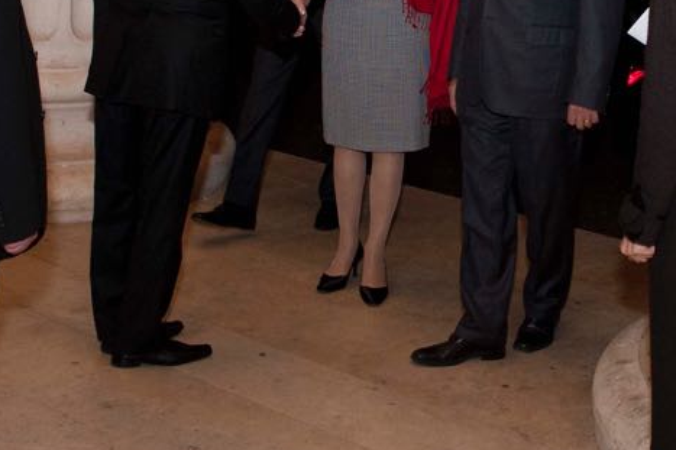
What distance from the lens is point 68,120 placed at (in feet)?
24.8

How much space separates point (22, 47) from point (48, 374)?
6.80ft

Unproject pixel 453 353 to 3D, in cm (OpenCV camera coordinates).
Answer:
(38, 42, 586)

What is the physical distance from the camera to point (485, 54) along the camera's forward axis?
18.6 ft

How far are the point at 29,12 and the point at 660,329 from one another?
164 inches

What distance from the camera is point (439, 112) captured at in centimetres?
627

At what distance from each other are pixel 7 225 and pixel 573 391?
2.53 m

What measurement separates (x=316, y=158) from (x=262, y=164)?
2338 millimetres

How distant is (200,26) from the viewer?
5399mm

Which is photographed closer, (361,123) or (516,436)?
(516,436)

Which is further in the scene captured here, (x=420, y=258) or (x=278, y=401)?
(x=420, y=258)

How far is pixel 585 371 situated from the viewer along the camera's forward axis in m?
5.90

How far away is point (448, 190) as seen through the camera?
29.7ft

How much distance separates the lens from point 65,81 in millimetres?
7497

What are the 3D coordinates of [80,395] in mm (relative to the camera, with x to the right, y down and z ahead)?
(-780, 517, 5381)

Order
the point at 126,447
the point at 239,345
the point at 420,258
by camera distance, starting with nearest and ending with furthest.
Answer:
1. the point at 126,447
2. the point at 239,345
3. the point at 420,258

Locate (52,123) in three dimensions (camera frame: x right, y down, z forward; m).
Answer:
(-1.22, -0.43, 7.55)

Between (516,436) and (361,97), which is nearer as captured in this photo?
(516,436)

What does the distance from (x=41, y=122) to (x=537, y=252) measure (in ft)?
8.79

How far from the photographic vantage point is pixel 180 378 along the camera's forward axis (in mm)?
5593

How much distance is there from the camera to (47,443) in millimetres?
4990

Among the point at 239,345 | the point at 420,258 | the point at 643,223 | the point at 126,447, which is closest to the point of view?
the point at 643,223

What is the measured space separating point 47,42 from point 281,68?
3.42 ft
